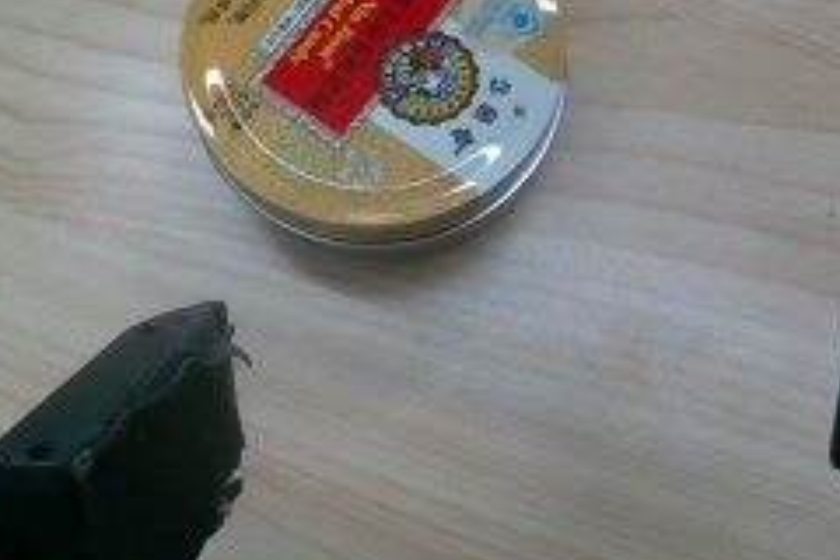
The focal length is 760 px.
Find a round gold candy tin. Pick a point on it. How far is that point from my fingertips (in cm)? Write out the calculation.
Where the fingertips would meet: pixel (534, 359), depth ≈ 11.2 cm
Round gold candy tin: pixel (376, 43), depth ≈ 13.6 cm
Forward = object depth − fingertip depth = 13.6 − 11.2 = 2.4 cm
Right of the fingertips ≈ -2.6 cm
Down from the fingertips ≈ -5.5 cm
Straight-line distance = √(forward² + right² + down²) = √(2.4² + (-2.6)² + (-5.5)²) = 6.5 cm
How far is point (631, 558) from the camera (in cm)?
14.1
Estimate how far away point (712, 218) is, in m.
0.156
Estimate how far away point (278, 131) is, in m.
0.132
